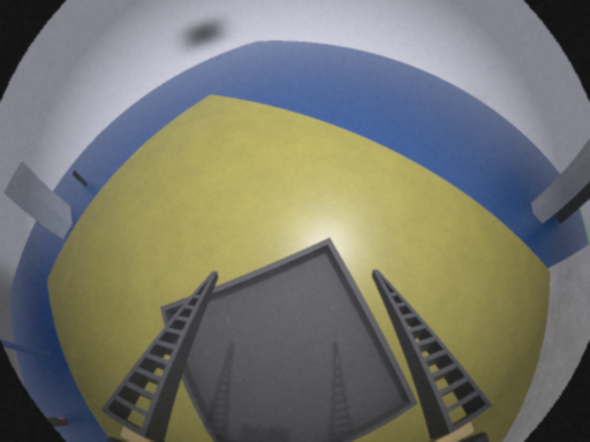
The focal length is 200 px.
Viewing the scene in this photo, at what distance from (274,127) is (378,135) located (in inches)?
48.59

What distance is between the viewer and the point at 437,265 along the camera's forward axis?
0.239 metres

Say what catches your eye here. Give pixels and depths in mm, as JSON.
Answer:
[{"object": "tray", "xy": [293, 356], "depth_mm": 198}]

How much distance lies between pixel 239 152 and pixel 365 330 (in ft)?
1.238

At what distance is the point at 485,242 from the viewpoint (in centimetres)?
24.5

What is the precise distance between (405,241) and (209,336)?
0.306 m

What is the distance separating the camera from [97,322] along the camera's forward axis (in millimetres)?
206

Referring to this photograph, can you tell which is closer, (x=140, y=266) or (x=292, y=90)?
(x=140, y=266)

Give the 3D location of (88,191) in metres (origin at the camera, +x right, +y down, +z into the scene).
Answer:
(-2.352, -0.334, 1.339)

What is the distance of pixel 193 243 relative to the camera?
0.920ft

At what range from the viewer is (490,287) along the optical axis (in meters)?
0.206

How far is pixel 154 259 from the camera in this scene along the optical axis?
0.269 m

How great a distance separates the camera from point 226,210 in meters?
0.306

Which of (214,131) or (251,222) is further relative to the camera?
(214,131)

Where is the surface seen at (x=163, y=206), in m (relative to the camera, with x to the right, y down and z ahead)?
(-0.253, -0.028, 0.320)

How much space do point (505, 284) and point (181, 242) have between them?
585 mm

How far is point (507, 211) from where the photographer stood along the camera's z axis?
0.943 metres

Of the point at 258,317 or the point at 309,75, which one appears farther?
the point at 309,75
